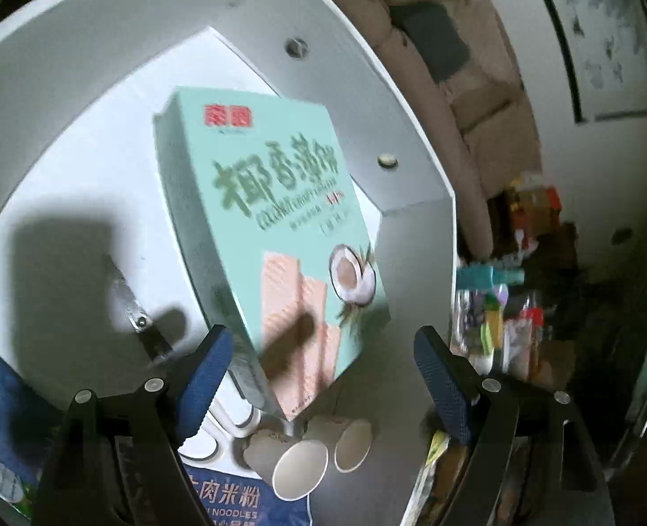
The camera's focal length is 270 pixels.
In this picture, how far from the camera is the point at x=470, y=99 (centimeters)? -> 108.8
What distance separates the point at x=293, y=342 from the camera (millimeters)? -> 159
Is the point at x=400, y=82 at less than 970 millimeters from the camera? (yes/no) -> Yes
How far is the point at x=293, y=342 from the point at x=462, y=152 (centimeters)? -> 126.7
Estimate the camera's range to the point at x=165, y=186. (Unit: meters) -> 0.146
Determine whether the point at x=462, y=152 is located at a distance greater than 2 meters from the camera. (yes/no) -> No
